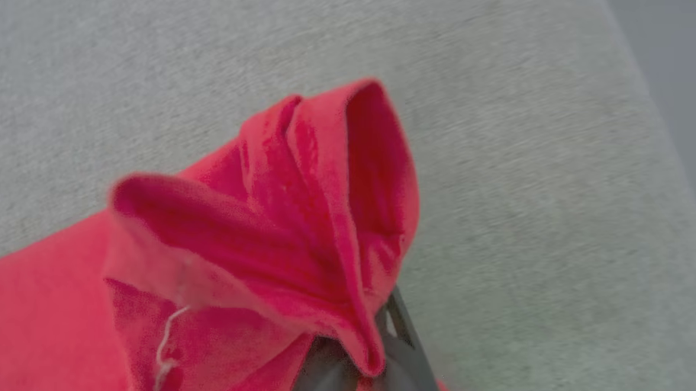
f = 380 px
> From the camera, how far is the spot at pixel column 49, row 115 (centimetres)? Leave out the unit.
20.6
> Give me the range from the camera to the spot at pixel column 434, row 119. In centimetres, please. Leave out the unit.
16.4
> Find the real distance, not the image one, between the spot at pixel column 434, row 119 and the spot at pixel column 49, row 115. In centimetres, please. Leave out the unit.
20.3
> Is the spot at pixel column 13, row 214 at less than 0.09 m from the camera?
No.
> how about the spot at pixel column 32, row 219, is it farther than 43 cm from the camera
No.
